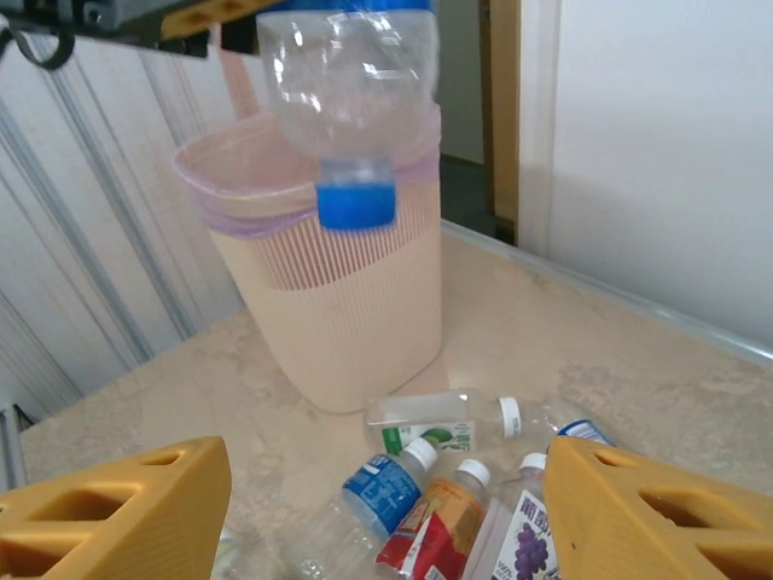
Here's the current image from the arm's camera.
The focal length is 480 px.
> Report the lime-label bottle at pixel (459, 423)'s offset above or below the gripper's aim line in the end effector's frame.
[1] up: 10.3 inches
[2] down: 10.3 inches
[2] down: 10.3 inches
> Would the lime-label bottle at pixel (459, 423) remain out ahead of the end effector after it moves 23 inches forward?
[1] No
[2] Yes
[1] No
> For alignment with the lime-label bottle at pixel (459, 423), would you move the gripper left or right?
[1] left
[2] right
[2] right
